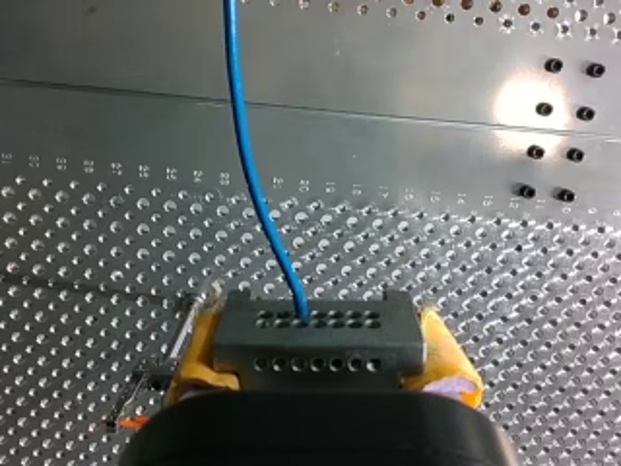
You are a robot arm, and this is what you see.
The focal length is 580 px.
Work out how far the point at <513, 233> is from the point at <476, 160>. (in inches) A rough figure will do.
3 in
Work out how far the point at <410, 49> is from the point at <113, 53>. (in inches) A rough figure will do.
8 in
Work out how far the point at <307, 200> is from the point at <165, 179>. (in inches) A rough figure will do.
4 in
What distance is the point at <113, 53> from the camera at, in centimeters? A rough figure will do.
41 cm
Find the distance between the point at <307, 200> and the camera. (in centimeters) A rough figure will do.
44 cm
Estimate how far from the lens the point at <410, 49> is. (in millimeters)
413 mm
